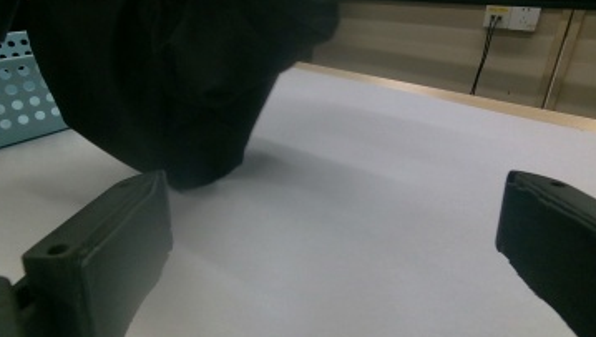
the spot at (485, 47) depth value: 1308 millimetres
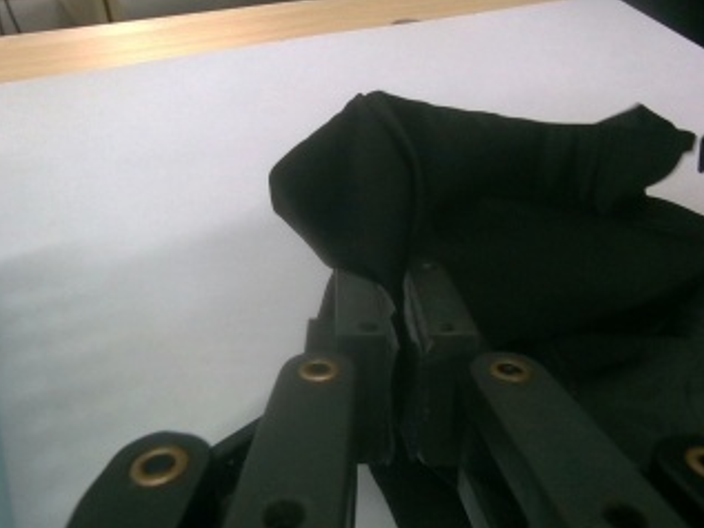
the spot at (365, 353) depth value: 82 millimetres
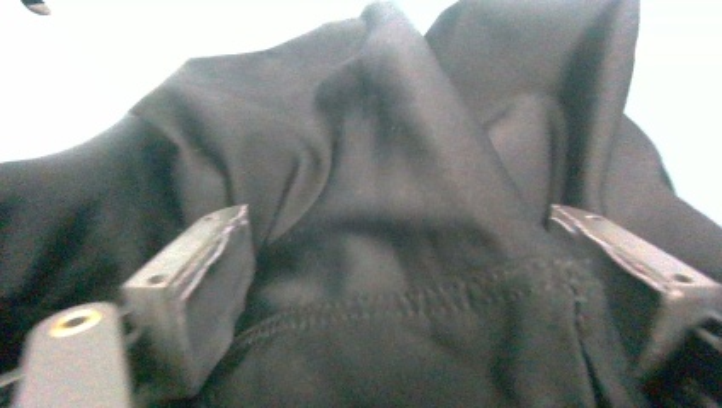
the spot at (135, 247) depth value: 125 millimetres
